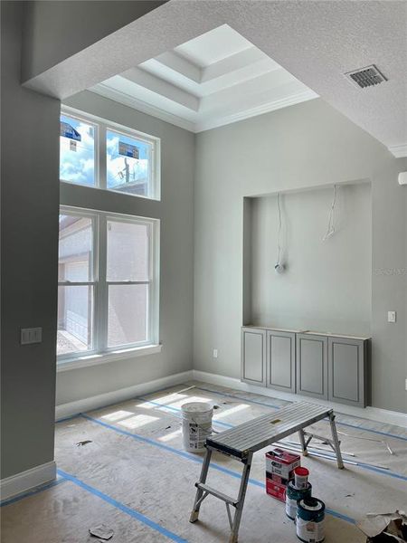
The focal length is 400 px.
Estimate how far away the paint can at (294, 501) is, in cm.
242.5
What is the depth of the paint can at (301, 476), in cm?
242.2
